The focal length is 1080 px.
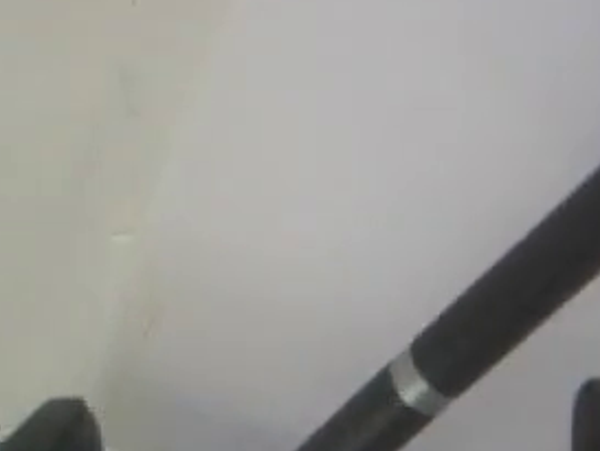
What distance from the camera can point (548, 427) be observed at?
17.8 cm

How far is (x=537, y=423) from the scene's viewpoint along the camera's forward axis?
0.590 feet

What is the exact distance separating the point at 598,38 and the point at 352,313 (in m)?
0.08

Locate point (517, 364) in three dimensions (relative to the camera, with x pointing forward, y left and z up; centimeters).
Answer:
(18.5, -3.7, -2.4)

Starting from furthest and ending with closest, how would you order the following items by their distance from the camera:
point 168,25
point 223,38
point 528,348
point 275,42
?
point 168,25 > point 223,38 > point 275,42 > point 528,348

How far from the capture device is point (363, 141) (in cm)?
23.2

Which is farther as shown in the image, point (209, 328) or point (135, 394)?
point (135, 394)

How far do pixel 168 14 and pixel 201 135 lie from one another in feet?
0.17

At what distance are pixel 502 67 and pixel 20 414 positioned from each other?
0.24 meters

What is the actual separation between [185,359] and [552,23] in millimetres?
139

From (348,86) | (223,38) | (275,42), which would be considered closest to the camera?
(348,86)

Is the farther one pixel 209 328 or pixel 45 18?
pixel 45 18

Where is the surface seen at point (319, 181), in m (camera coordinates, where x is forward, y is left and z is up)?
(0.244, -0.004, 0.010)

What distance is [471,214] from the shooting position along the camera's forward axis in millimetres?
200

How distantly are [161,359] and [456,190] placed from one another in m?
0.12

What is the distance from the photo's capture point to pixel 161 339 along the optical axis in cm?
29.7

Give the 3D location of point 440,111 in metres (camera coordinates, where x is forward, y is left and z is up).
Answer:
(0.212, -0.028, 0.022)

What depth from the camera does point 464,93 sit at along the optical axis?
0.21 meters

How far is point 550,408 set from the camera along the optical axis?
0.584ft

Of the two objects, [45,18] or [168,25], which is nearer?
[168,25]

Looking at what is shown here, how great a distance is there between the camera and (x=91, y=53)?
1.225 feet

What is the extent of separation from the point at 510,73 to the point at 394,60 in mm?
36

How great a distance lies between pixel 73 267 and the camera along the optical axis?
1.174ft
